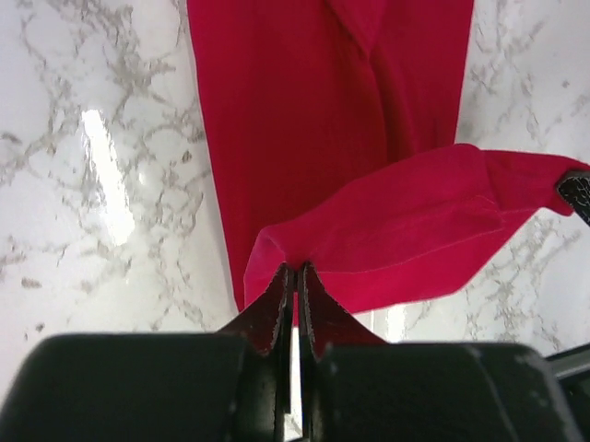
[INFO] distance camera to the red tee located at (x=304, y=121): 232 mm
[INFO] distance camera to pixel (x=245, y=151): 230 mm
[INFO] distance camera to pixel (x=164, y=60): 203 mm
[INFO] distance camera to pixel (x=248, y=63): 210 mm
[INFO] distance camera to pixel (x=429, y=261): 245 mm
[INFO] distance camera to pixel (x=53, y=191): 211 mm
